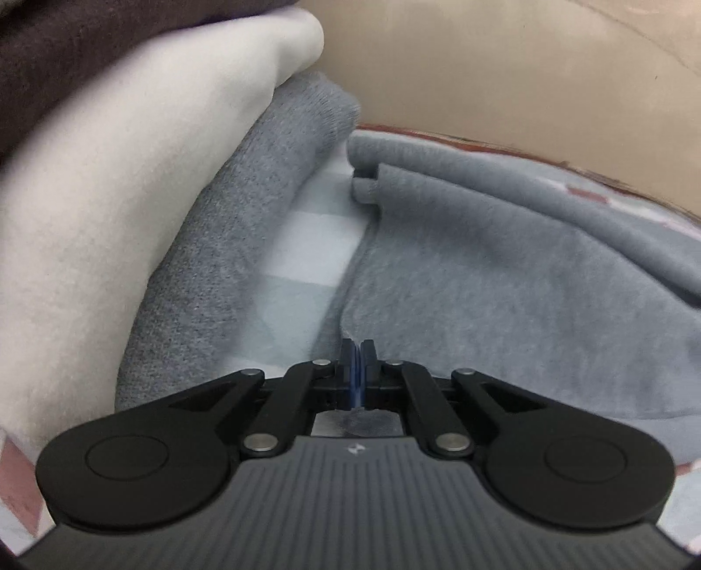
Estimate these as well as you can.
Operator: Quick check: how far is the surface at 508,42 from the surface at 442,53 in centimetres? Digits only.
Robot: 7.0
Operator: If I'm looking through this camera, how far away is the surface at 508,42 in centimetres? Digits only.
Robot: 22.2
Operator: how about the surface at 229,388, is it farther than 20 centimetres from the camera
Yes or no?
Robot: no
